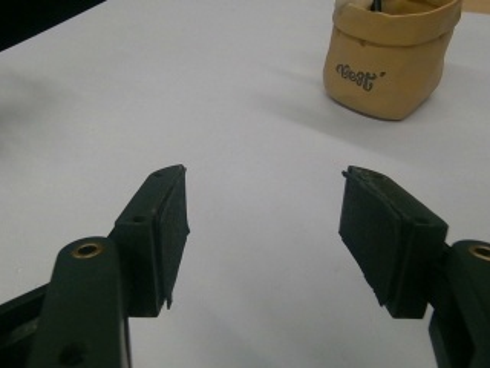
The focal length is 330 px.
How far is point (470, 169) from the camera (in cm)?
20.5
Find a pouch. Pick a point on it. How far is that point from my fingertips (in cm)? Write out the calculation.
Where the fingertips would meet: pixel (264, 203), depth: about 11.2 cm
Pouch: pixel (383, 63), depth: about 21.5 cm
Ahead = object depth - fingertip depth = 21.5 - 11.2 = 10.3 cm
Right of the fingertips: about 8.5 cm
Down from the fingertips: about -8.4 cm
Straight-line distance = sqrt(ahead^2 + right^2 + down^2) = sqrt(10.3^2 + 8.5^2 + (-8.4)^2) = 15.8 cm
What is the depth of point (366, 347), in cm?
14.9
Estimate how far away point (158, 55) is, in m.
0.39
